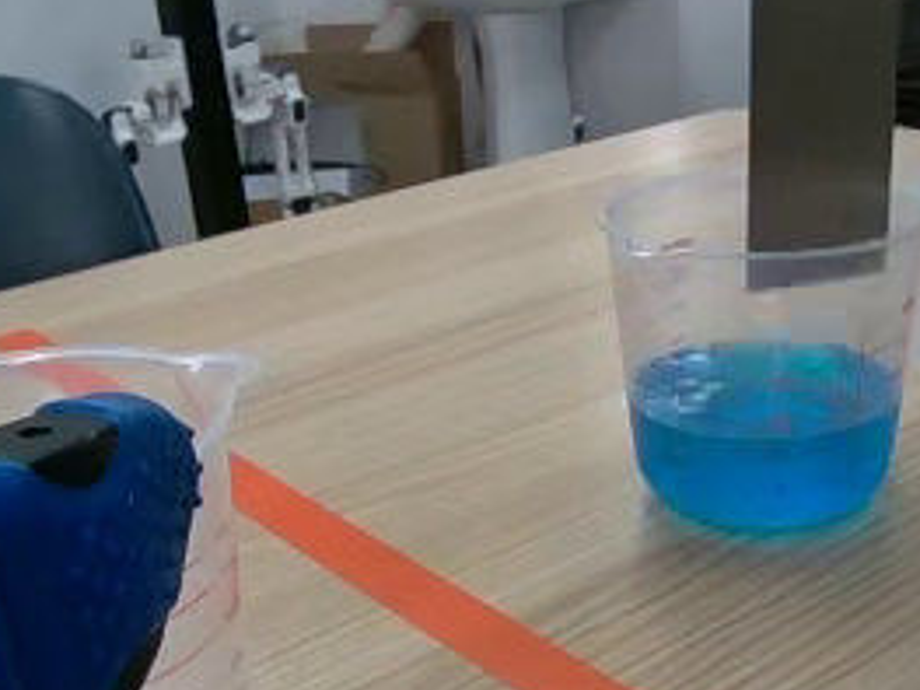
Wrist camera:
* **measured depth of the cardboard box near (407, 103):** 270cm
